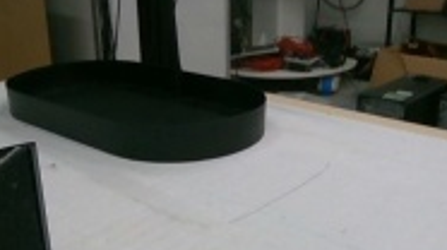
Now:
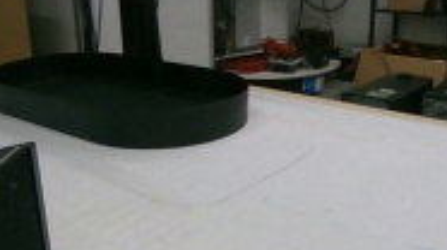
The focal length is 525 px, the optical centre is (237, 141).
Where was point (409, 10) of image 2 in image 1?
[428, 10]
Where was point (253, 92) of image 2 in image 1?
[270, 102]
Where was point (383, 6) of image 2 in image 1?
[401, 5]
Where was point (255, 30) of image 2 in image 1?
[272, 28]
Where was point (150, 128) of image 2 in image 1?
[168, 142]
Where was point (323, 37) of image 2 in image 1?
[339, 36]
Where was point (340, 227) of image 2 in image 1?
[355, 249]
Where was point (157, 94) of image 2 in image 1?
[175, 104]
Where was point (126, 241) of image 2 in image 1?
out of view
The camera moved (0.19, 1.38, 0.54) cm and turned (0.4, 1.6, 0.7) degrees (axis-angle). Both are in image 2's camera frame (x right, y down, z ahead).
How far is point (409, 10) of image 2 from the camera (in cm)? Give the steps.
Same point in image 1: (428, 10)
Lens distortion: small
Without the rotation = (428, 10) rotated by (-0.4, -1.6, -0.7) degrees = (410, 13)
Shift in y = 13 − 10 = 3 px, too small to triangulate
Estimated depth ≈ 326.2 cm
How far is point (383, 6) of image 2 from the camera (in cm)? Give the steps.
Same point in image 1: (401, 5)
Lens distortion: small
Without the rotation = (401, 5) rotated by (-0.4, -1.6, -0.7) degrees = (383, 8)
Shift in y = 8 − 6 = 2 px, too small to triangulate
Estimated depth ≈ 352.0 cm
